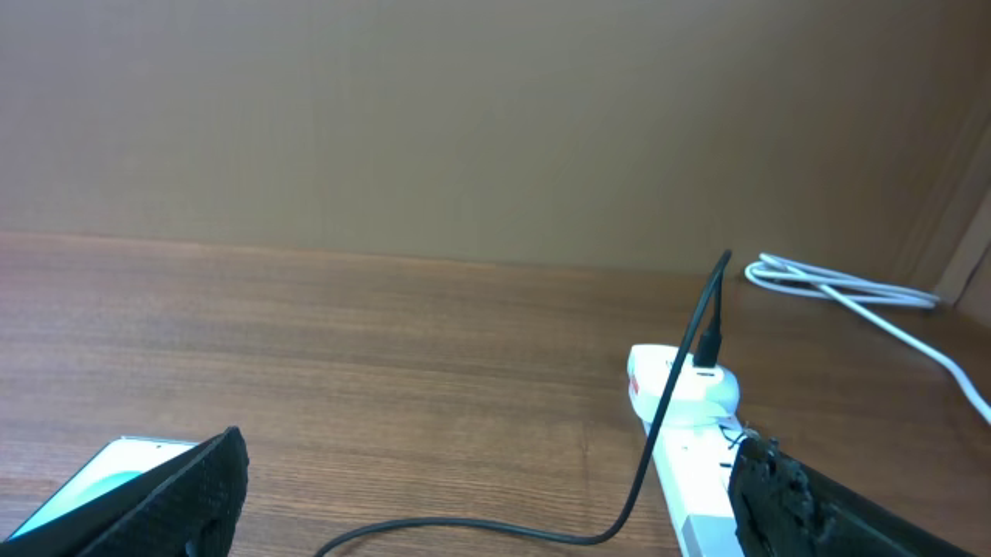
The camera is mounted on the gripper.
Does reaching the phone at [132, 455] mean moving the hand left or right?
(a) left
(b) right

a

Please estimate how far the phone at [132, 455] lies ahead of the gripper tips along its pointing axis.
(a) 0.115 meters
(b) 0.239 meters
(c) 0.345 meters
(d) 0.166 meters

d

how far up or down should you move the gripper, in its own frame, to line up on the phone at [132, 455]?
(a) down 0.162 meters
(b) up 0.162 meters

a

